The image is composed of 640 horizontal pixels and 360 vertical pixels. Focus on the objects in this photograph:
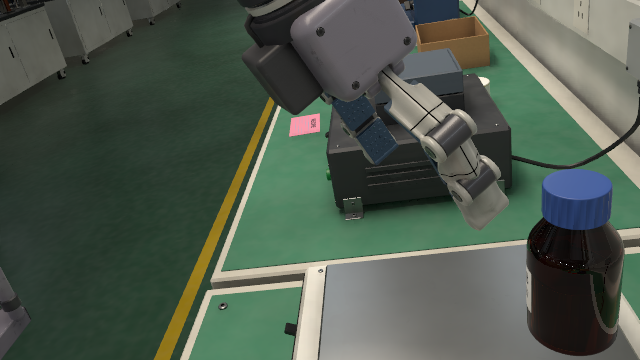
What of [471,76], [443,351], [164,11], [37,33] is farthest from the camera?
[164,11]

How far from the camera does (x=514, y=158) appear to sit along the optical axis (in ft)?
3.106

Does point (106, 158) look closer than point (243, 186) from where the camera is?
No

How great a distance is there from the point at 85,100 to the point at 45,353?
3.722m

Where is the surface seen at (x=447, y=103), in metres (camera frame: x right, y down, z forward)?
(0.218, -0.131, 0.940)

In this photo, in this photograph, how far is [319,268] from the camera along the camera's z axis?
2.113ft

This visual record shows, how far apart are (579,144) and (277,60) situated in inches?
36.63

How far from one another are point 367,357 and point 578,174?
231 mm

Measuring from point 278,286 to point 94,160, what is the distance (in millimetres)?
3294

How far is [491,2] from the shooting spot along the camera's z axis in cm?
210.0

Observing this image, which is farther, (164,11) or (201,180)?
(164,11)

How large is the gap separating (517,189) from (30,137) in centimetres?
447.4

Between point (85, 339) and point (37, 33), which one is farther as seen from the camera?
point (37, 33)

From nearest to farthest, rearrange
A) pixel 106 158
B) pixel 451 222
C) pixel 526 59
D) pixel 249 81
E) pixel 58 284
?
pixel 451 222 < pixel 526 59 < pixel 58 284 < pixel 106 158 < pixel 249 81

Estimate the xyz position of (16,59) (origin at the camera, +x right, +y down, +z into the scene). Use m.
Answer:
(-3.009, -1.195, 5.455)

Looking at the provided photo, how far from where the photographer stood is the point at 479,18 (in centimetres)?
207.3

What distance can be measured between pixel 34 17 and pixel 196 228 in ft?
14.564

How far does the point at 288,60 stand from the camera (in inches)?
10.79

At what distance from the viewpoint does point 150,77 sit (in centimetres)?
562.6

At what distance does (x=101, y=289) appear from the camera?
7.677 ft

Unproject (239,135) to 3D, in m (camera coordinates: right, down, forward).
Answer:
(-0.540, -0.299, 3.692)

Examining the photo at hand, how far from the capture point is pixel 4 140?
4544 mm

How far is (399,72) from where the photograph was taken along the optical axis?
281mm
